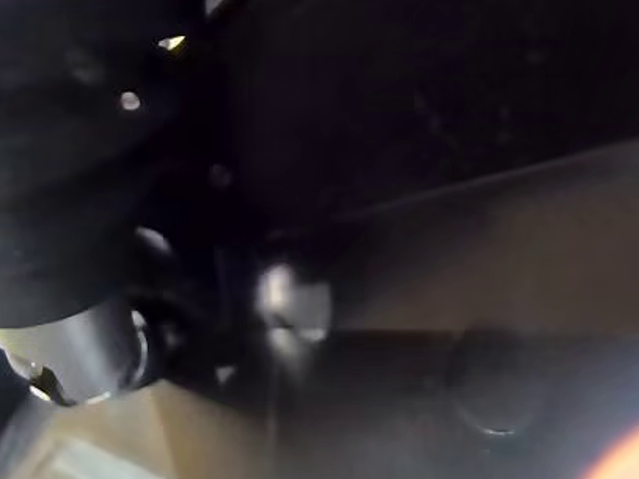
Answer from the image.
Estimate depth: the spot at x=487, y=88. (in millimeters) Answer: approx. 65 millimetres
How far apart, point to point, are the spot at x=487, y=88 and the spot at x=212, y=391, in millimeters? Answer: approx. 66 millimetres
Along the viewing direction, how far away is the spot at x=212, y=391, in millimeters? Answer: approx. 86 millimetres
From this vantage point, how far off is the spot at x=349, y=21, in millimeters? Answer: approx. 70 millimetres
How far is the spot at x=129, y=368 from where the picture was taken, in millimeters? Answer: approx. 74 millimetres
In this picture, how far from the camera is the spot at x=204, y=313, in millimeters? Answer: approx. 87 millimetres
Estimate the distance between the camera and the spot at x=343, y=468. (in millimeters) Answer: approx. 69 millimetres
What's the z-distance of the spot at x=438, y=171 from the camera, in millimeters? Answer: approx. 71 millimetres
